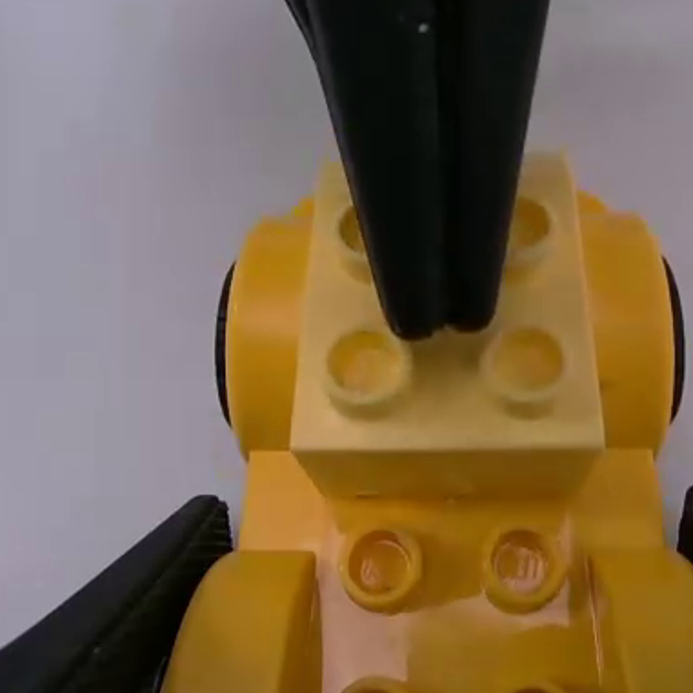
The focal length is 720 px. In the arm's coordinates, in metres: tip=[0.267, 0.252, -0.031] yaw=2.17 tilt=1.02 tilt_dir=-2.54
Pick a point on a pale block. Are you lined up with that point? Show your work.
Pale block: pixel (448, 457)
Going straight down, the gripper lands at: (451, 533)
Offset right in the image ≈ -0.001 m
Offset up in the image ≈ 0.001 m
Image right, in the arm's axes = (cos(yaw), sin(yaw)) = (cos(2.17), sin(2.17)) = (-0.564, 0.826)
Image up, in the arm's axes = (-sin(yaw), cos(yaw)) = (-0.826, -0.564)
Move = offset right × image right + offset up × image up = -0.001 × (-0.564, 0.826) + 0.001 × (-0.826, -0.564) = (0.000, -0.001) m
Goal = tip + move = (0.267, 0.252) + (0.000, -0.001) = (0.267, 0.251) m
Distance to move = √(0.000² + (-0.001)²) = 0.001 m
Lined up (within 0.02 m)? 0.001 < 0.02, so yes
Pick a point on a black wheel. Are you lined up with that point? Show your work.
Black wheel: pixel (679, 339)
Going straight down, the gripper lands at: (451, 533)
Offset right in the image ≈ 0.030 m
Offset up in the image ≈ 0.021 m
Image right, in the arm's axes = (cos(yaw), sin(yaw)) = (cos(2.17), sin(2.17)) = (-0.564, 0.826)
Image up, in the arm's axes = (-sin(yaw), cos(yaw)) = (-0.826, -0.564)
Move = offset right × image right + offset up × image up = 0.030 × (-0.564, 0.826) + 0.021 × (-0.826, -0.564) = (-0.034, 0.013) m
Goal = tip + move = (0.267, 0.252) + (-0.034, 0.013) = (0.233, 0.265) m
Distance to move = √((-0.034)² + 0.013²) = 0.036 m
Lined up (within 0.02 m)? 0.036 ≥ 0.02, so no
